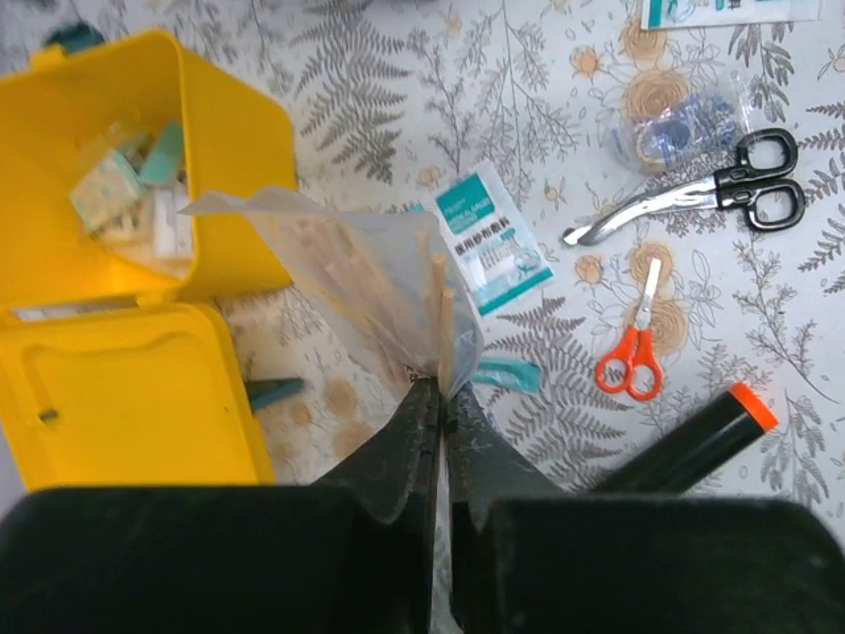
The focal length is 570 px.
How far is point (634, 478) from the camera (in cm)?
35.2
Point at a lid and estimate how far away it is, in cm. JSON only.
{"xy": [115, 383], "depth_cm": 40.4}
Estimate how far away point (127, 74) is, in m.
0.377
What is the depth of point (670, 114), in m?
0.356
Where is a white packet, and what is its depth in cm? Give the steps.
Location: (487, 234)
Opposite edges: (451, 187), (521, 294)
Apparent size = sqrt((521 - 451)**2 + (294 - 187)**2) = 128 px
Physical size ~ 9.2 cm
Distance = focal length * physical size / apparent size = 570 * 9.2 / 128 = 41.0 cm
